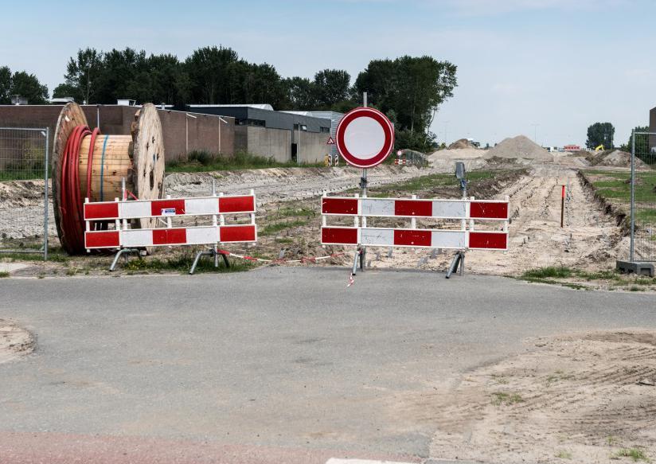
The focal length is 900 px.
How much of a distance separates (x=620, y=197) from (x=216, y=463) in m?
34.3

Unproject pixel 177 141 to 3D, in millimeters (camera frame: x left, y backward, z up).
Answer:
(9901, -58783, 5955)

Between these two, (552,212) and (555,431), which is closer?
(555,431)

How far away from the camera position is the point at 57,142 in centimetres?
1565

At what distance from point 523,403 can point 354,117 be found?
25.7ft

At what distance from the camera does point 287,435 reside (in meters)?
6.06

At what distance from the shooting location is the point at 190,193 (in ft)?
140

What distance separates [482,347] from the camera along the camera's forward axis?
8.73 metres

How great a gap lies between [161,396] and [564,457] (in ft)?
10.4

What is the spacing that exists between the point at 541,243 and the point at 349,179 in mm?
44378

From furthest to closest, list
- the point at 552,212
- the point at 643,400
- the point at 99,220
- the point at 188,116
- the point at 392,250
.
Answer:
1. the point at 188,116
2. the point at 552,212
3. the point at 392,250
4. the point at 99,220
5. the point at 643,400

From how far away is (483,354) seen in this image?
8.42 m

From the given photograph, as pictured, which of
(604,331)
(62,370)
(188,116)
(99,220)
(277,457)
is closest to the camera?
(277,457)

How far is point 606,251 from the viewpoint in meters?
18.6

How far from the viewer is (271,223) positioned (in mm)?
25169

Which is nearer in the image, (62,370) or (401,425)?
(401,425)

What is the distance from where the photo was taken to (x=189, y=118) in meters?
61.1

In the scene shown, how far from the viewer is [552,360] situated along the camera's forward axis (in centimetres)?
811

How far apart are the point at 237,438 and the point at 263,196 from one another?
115 ft

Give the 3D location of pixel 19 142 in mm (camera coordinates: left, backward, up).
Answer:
(8825, -25599, 2550)

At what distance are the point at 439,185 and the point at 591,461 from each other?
144ft

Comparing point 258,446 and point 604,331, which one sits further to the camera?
point 604,331

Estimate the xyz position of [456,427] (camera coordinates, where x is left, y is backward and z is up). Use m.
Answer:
(-0.89, -6.19, -1.36)
